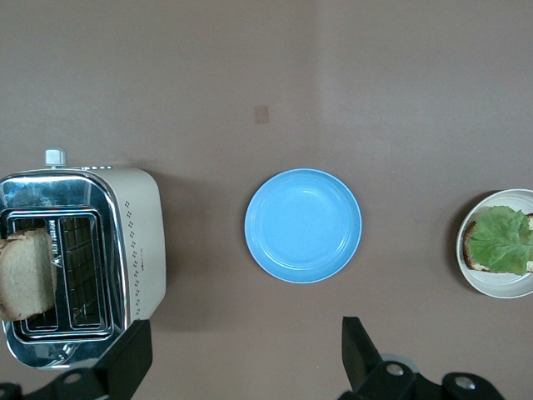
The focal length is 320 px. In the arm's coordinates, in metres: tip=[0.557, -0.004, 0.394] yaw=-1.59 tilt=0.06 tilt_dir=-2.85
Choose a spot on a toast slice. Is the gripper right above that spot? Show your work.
Toast slice: pixel (28, 272)
Going straight down, the gripper lands at: (259, 208)
Offset right in the image ~ -0.263 m
Offset up in the image ~ -0.040 m
Image right, in the arm's axes = (cos(yaw), sin(yaw)) = (cos(-1.59), sin(-1.59)) = (-0.019, -1.000)
Image up, in the arm's axes = (-sin(yaw), cos(yaw)) = (1.000, -0.019)
Move = offset right * image right + offset up * image up = -0.263 * (-0.019, -1.000) + (-0.040) * (1.000, -0.019) = (-0.035, 0.264) m
Goal = tip + move = (0.557, -0.004) + (-0.035, 0.264) = (0.522, 0.260) m
Distance to move = sqrt((-0.035)**2 + 0.264**2) = 0.266 m
Lined up (within 0.02 m)? 0.266 >= 0.02, so no
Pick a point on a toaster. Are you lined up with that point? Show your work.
Toaster: pixel (101, 216)
Going straight down, the gripper lands at: (259, 208)
Offset right in the image ~ -0.181 m
Offset up in the image ~ 0.022 m (as if seen from straight overhead; perspective puts the point's pixel below the landing spot)
Image right, in the arm's axes = (cos(yaw), sin(yaw)) = (cos(-1.59), sin(-1.59)) = (-0.019, -1.000)
Image up, in the arm's axes = (-sin(yaw), cos(yaw)) = (1.000, -0.019)
Move = offset right * image right + offset up * image up = -0.181 * (-0.019, -1.000) + 0.022 * (1.000, -0.019) = (0.025, 0.181) m
Goal = tip + move = (0.557, -0.004) + (0.025, 0.181) = (0.582, 0.177) m
Distance to move = sqrt(0.025**2 + 0.181**2) = 0.183 m
Lined up (within 0.02 m)? 0.183 >= 0.02, so no
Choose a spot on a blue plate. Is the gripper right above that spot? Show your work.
Blue plate: pixel (302, 221)
Going straight down, the gripper lands at: (259, 208)
Offset right in the image ~ 0.074 m
Offset up in the image ~ -0.027 m
Image right, in the arm's axes = (cos(yaw), sin(yaw)) = (cos(-1.59), sin(-1.59)) = (-0.019, -1.000)
Image up, in the arm's axes = (-sin(yaw), cos(yaw)) = (1.000, -0.019)
Move = offset right * image right + offset up * image up = 0.074 * (-0.019, -1.000) + (-0.027) * (1.000, -0.019) = (-0.028, -0.073) m
Goal = tip + move = (0.557, -0.004) + (-0.028, -0.073) = (0.529, -0.077) m
Distance to move = sqrt((-0.028)**2 + (-0.073)**2) = 0.078 m
Lined up (within 0.02 m)? 0.078 >= 0.02, so no
